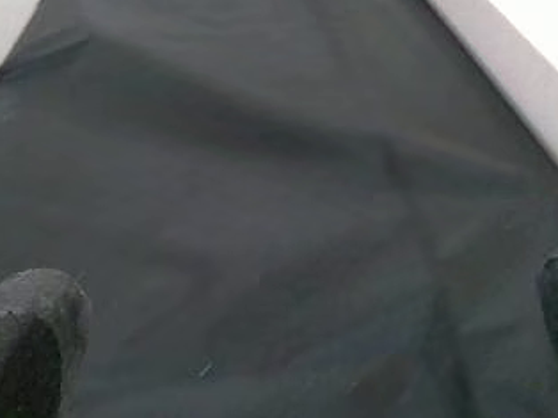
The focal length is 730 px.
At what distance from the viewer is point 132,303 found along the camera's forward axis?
0.254m

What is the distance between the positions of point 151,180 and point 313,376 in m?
0.126

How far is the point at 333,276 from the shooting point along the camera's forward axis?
0.825 feet

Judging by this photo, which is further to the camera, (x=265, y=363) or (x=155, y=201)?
(x=155, y=201)

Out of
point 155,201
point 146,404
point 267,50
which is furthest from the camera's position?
point 267,50

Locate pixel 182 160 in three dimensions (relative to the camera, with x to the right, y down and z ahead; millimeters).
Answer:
(-43, -21, 320)

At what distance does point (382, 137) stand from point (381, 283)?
0.089 m

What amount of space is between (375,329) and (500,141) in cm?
11.8

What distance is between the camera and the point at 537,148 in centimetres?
30.5

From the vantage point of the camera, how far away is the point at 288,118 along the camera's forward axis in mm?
336

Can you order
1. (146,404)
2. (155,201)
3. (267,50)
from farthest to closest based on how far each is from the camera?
1. (267,50)
2. (155,201)
3. (146,404)

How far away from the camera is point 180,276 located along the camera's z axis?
0.855 feet

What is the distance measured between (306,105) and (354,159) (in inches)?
2.12

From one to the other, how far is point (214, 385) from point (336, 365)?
0.127 feet

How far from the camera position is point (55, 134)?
1.139 ft

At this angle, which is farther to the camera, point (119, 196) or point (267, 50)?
point (267, 50)

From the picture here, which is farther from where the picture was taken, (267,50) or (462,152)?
(267,50)

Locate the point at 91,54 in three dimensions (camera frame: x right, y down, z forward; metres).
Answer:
(-0.107, -0.088, 0.411)

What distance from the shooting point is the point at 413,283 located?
0.806ft

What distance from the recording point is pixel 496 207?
0.268 m

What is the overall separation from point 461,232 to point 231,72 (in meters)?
0.171

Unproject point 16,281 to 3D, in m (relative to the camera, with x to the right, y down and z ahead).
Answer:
(-0.034, 0.010, 0.094)

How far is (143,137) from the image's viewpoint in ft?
1.106
